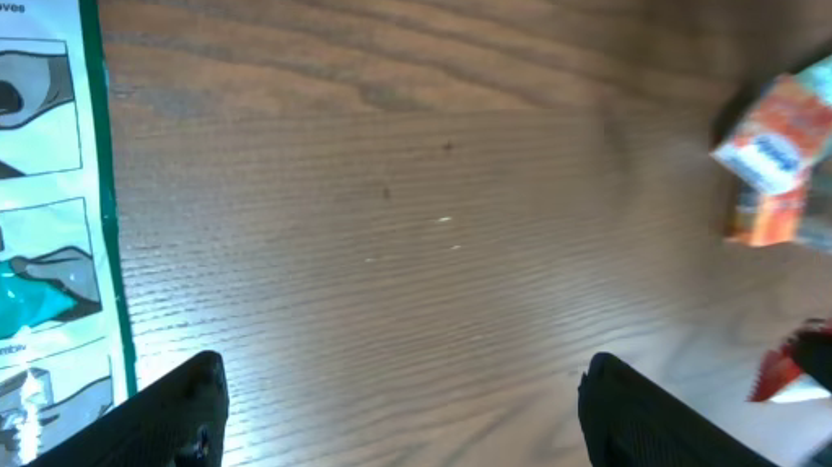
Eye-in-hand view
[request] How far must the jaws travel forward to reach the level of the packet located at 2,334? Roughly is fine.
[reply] 0.05 meters
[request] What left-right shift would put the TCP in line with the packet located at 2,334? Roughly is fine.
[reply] left 0.12 meters
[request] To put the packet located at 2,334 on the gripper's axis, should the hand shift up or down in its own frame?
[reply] down
